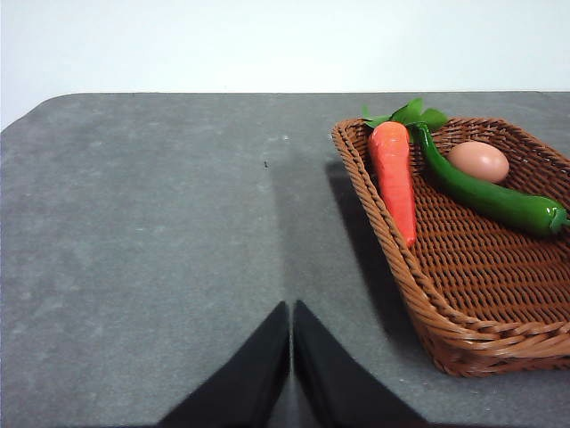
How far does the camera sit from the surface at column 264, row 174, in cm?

46.1cm

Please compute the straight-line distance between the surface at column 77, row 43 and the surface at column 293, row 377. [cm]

65.4cm

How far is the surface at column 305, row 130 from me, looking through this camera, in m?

0.577m

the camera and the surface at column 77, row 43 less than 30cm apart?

No

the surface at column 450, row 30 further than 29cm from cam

Yes

